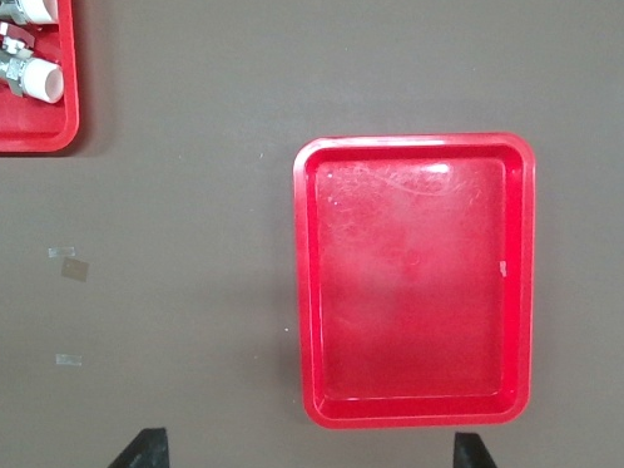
For my lab report, what is the width of the red tray @ column 415, row 225? Answer: 26.4 centimetres.
From the camera, how far is the red tray @ column 415, row 225? Answer: 56.7 centimetres.
